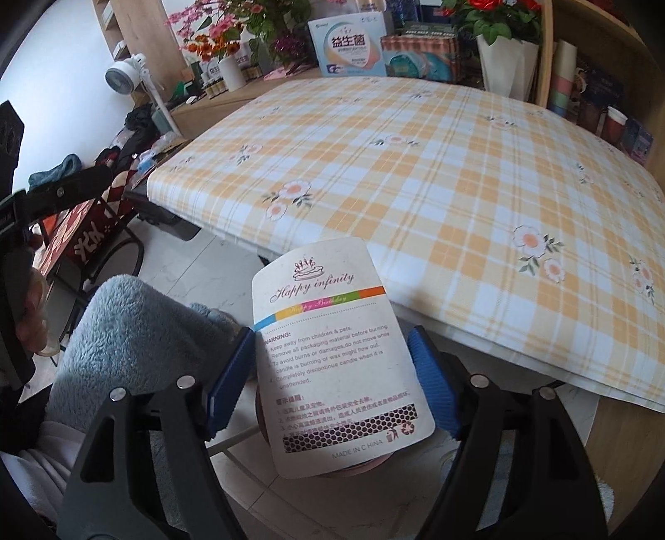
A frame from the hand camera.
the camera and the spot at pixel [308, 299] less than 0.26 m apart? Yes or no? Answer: yes
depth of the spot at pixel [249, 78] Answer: 1.054 m
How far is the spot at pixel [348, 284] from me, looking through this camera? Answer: 0.120 m
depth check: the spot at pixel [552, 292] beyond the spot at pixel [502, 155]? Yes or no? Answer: no
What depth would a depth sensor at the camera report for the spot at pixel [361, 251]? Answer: 0.134 m
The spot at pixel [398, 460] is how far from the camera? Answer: 0.474 m
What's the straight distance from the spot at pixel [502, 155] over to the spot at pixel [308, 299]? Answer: 0.335 m
